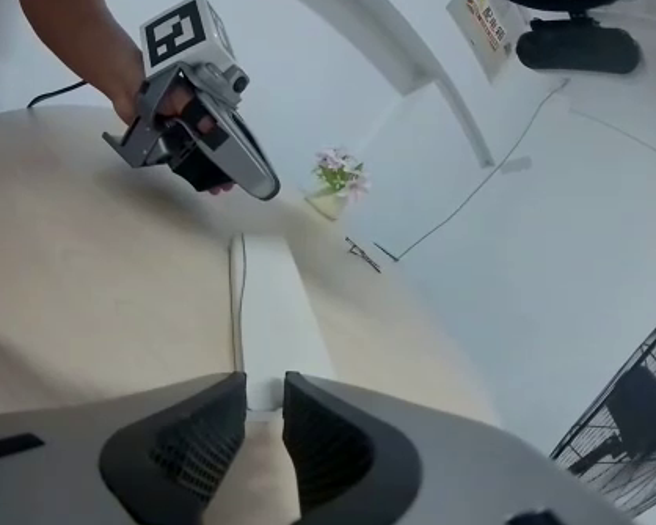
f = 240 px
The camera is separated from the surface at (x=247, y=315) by 15.5 centimetres.
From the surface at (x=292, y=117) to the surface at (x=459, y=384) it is 100.4 centimetres.
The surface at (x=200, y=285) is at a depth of 15.6 centimetres.
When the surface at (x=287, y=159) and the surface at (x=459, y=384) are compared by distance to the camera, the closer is the surface at (x=459, y=384).
